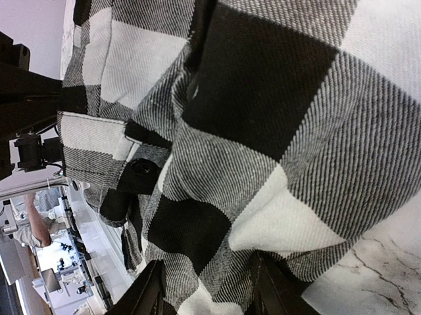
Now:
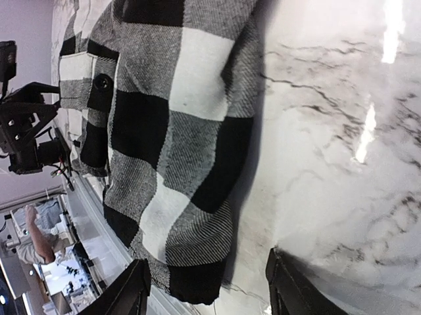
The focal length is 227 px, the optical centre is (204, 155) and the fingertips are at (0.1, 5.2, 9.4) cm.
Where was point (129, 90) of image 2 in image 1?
[179, 199]
